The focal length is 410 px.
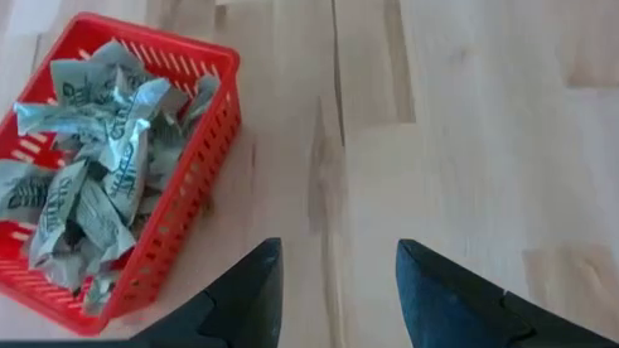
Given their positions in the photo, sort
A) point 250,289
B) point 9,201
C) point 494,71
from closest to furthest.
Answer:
1. point 250,289
2. point 9,201
3. point 494,71

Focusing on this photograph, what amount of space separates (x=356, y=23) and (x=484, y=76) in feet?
0.295

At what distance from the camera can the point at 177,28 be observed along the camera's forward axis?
0.297m

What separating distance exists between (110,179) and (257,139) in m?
0.087

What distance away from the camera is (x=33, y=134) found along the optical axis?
0.227m

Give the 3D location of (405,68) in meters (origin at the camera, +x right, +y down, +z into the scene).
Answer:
(0.060, -0.066, 0.258)

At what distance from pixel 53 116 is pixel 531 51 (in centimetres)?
27.7

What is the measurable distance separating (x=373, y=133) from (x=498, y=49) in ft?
0.309

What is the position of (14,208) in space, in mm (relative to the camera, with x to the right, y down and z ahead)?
(-156, 18, 211)

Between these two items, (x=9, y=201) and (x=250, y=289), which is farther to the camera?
(x=9, y=201)

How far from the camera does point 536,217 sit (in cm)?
21.5

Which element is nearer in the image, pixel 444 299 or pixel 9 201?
pixel 444 299

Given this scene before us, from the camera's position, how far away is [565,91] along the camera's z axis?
0.238 metres

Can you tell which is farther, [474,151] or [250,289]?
[474,151]

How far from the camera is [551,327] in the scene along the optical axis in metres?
0.061

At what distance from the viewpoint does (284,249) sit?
0.746 feet

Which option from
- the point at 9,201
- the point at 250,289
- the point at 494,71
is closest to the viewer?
the point at 250,289

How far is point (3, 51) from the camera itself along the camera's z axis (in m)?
0.313

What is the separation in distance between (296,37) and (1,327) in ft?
0.839

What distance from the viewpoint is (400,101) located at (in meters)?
0.251

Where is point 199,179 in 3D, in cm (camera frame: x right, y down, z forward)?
(-6.0, 0.3, 22.2)

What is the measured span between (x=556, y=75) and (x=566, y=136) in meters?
0.040

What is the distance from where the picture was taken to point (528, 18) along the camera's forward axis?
0.259m
